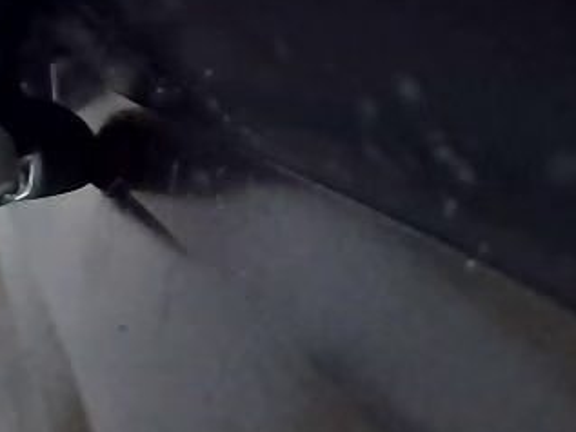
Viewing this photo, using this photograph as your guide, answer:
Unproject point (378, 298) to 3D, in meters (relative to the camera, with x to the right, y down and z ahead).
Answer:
(0.013, 0.012, 0.085)

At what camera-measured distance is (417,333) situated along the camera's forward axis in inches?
3.17

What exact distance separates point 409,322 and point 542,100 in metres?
0.03

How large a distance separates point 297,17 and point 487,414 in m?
0.06

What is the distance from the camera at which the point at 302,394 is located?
0.09m

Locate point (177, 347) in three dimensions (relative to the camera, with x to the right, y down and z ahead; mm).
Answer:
(-19, 22, 98)

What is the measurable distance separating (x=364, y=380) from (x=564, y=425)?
25mm

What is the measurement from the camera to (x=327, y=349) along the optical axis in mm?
87

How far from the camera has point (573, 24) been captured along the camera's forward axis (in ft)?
0.23

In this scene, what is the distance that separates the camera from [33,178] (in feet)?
0.32

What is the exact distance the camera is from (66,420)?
0.11 metres

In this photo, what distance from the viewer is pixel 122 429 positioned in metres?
0.10

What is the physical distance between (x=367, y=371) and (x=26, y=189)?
0.212 ft

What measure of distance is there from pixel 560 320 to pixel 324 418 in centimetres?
3.4

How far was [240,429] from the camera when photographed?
0.09 metres

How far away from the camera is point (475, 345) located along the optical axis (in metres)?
0.08

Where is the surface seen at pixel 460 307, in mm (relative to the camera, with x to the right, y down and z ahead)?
(23, 12, 79)
